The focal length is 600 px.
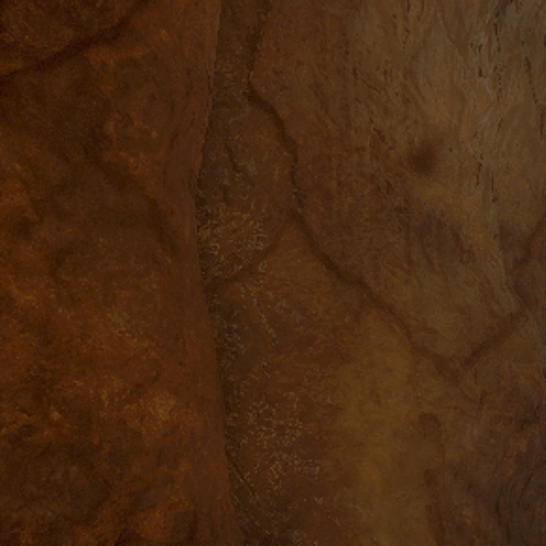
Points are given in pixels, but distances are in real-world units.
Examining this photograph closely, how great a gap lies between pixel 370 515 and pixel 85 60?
208cm

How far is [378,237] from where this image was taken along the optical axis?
114 inches

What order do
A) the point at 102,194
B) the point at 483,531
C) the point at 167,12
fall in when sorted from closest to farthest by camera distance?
1. the point at 102,194
2. the point at 167,12
3. the point at 483,531

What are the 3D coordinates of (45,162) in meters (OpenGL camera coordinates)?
(-0.65, 0.31, -1.66)

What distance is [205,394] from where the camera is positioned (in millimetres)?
2148

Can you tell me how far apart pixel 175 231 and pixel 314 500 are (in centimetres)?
130

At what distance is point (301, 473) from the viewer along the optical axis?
2.58 m

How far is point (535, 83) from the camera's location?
13.1ft

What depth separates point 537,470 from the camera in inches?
140

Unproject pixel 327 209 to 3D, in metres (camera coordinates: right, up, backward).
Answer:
(0.22, 0.27, -2.78)

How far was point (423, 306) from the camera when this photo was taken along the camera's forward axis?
118 inches

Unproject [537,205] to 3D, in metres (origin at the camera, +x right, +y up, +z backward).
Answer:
(1.71, 0.42, -4.31)

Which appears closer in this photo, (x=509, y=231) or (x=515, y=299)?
(x=515, y=299)

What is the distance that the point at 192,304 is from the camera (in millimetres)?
2175

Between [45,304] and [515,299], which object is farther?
[515,299]

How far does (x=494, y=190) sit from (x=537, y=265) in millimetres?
648

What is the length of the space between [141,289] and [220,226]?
902 mm

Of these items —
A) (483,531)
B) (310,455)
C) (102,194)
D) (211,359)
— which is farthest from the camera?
(483,531)

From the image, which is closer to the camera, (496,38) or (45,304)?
(45,304)

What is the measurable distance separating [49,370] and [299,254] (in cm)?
139

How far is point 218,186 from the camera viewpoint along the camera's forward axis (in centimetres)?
275

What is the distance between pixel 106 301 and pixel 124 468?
51 cm

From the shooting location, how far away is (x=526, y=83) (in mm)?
3933
